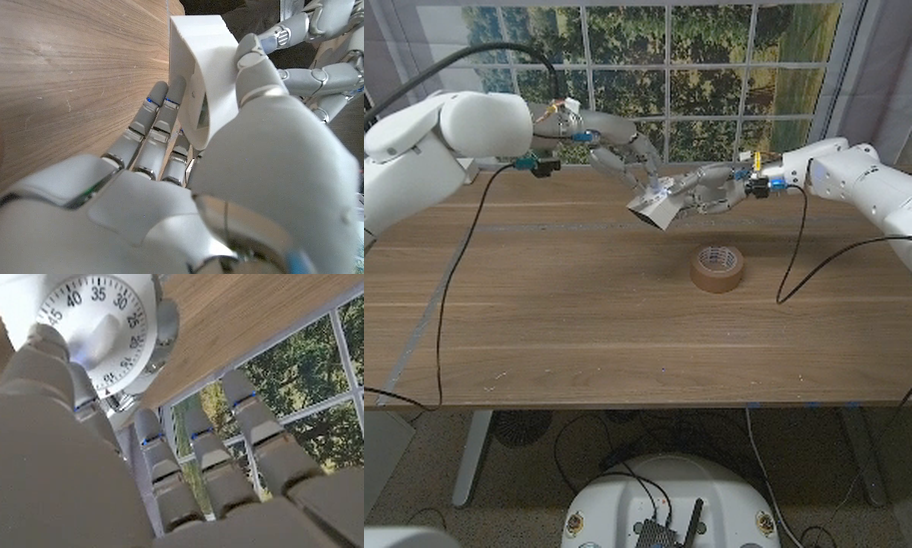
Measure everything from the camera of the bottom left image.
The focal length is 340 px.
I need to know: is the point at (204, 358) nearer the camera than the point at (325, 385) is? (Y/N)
N
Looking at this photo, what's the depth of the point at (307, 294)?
approx. 55.6 centimetres
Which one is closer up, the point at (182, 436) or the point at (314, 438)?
the point at (314, 438)
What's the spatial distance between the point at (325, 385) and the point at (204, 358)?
approx. 22.3 centimetres
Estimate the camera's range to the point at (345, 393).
approx. 55.1 centimetres
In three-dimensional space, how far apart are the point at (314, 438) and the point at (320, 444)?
approx. 1.3 centimetres
